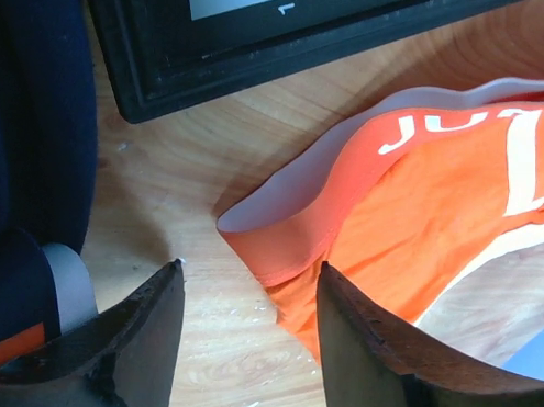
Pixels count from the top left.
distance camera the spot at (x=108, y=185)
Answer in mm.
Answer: 117 millimeters
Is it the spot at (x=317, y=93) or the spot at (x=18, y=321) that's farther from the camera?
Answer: the spot at (x=317, y=93)
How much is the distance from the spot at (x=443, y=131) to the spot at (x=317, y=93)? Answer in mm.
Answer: 50 millimeters
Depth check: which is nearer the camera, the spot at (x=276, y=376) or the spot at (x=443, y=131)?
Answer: the spot at (x=443, y=131)
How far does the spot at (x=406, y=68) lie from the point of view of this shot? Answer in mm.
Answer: 147 millimeters
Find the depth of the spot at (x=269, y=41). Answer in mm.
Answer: 89 millimeters
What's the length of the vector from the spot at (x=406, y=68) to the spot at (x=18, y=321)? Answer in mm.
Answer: 124 millimeters
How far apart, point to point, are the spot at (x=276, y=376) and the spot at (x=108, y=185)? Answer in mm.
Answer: 183 millimeters
